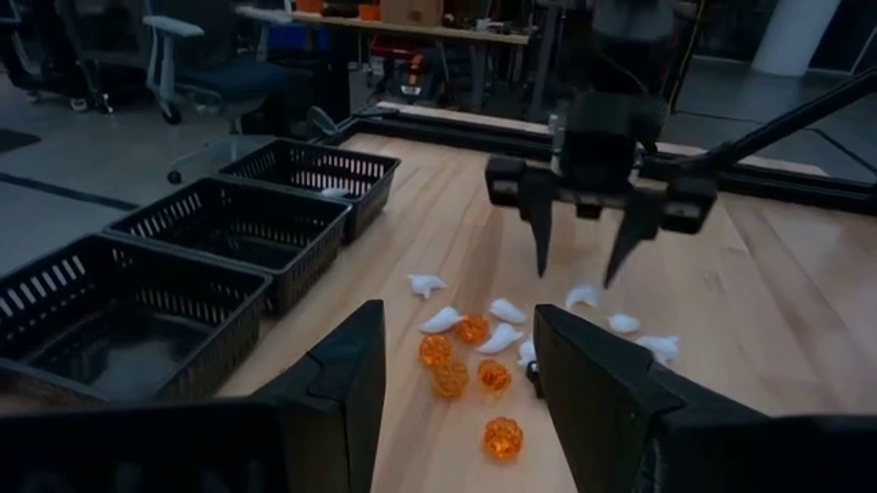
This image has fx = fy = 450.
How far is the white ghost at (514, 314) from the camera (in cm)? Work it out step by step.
Real size ~ 2.9 cm
Opposite edges: (493, 304), (526, 320)
Size in pixels = sqrt((526 - 493)**2 + (320 - 304)**2) = 37 px
Depth = focal length * real size / size in pixels = 450 * 2.9 / 37 = 35.3 cm
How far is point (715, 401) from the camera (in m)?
0.064
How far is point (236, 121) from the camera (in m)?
2.557
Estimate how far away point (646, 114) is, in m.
0.333
